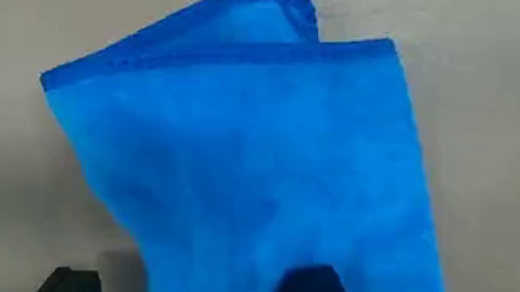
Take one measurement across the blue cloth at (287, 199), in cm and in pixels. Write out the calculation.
True size ≈ 8.6 cm
Edge pixels: (134, 237), (424, 166)
Size in the image = √((424 - 134)² + (237 - 166)²) = 299 px
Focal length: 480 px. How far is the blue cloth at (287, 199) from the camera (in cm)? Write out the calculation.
Distance from the camera = focal length · true size / size in the image = 480 · 8.6 / 299 = 13.8 cm
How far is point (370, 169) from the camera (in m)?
0.136
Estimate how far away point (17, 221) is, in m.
0.170
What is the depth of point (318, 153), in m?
0.134
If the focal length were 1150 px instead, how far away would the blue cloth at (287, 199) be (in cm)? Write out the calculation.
Distance from the camera = focal length · true size / size in the image = 1150 · 8.6 / 299 = 33.1 cm
